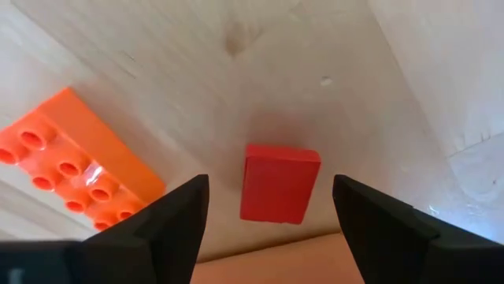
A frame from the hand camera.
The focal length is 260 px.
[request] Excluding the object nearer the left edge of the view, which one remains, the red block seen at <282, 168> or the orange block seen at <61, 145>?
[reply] the red block
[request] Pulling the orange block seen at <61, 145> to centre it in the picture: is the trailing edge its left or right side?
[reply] left
